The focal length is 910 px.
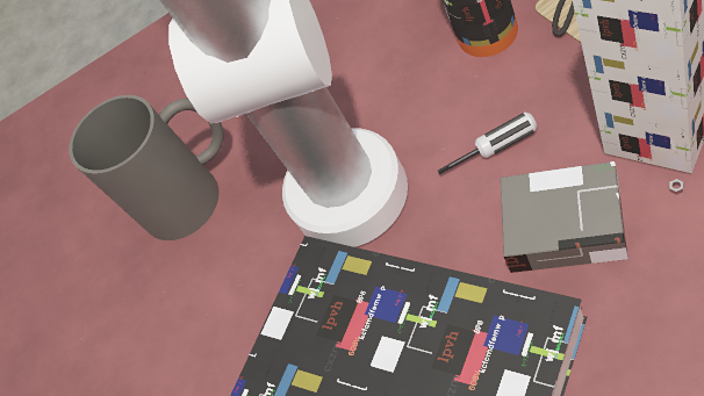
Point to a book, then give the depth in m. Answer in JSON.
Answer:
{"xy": [406, 366], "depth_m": 0.637}

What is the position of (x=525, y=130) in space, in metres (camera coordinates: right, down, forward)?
(0.140, -0.054, 0.725)

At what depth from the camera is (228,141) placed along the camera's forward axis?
0.849 meters

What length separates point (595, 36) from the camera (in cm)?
58.0

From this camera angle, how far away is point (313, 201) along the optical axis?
0.730m

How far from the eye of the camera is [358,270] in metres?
0.691

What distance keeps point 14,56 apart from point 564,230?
2.261 metres

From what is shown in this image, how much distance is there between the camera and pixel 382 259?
27.10 inches

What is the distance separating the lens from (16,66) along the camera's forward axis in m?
2.560

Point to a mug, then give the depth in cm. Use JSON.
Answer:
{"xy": [157, 168], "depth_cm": 74.0}

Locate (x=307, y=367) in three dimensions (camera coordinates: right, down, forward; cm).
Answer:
(-3.2, 12.3, 66.4)

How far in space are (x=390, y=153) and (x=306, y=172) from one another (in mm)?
84

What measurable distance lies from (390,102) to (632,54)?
0.272 meters

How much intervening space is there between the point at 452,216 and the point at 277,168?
176 millimetres

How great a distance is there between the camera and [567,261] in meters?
0.660

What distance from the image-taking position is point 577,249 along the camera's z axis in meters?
0.643
